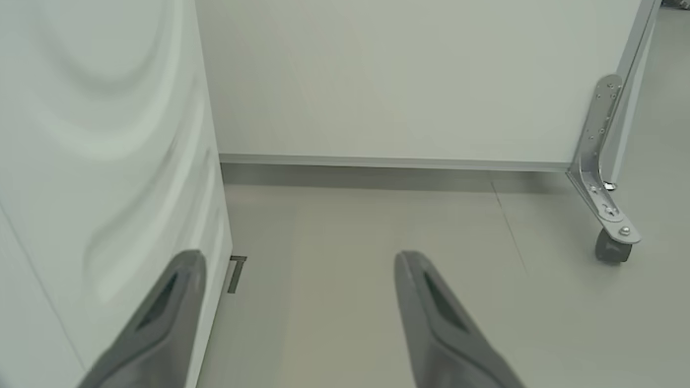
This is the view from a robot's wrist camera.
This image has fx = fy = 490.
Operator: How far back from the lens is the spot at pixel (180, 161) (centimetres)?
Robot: 51.0 centimetres.
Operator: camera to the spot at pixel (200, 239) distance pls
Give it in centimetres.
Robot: 58.3 centimetres.
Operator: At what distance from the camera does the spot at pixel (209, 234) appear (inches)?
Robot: 24.7 inches.
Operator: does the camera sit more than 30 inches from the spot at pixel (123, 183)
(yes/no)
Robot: No.
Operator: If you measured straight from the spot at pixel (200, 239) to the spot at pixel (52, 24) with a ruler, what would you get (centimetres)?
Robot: 35.0 centimetres.
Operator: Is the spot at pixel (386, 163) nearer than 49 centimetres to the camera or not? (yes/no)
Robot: No.
